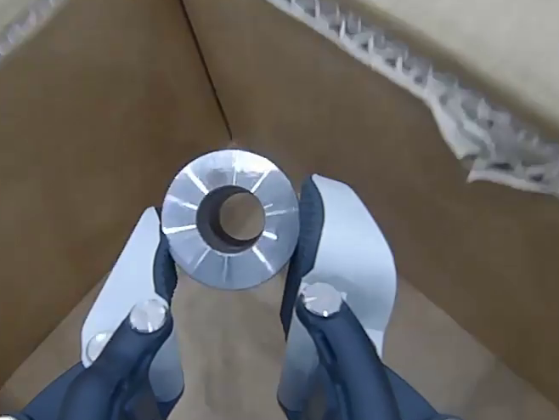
<question>Does the round machined metal disc seen at column 223, row 257 fit in 0.08 m of space side to side?</question>
<answer>Yes.</answer>
<question>the depth at the round machined metal disc seen at column 223, row 257 (meters)? Tell me briefly.</question>
<answer>Around 0.108 m.</answer>
